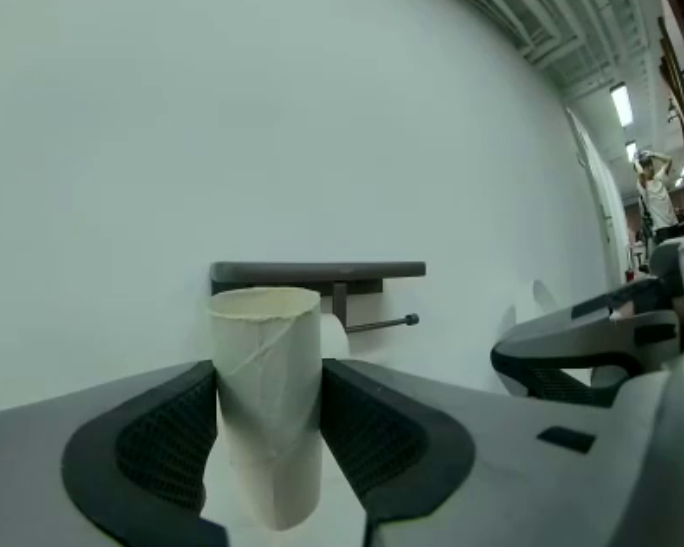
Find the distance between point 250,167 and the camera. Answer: 36.3 cm
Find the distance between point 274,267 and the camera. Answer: 26.7 cm
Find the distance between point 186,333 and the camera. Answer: 30.1 cm
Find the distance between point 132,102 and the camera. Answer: 26.1 cm
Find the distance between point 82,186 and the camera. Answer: 22.5 cm
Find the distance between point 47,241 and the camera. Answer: 19.9 cm
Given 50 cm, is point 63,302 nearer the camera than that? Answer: Yes
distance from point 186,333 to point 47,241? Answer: 22.9 cm
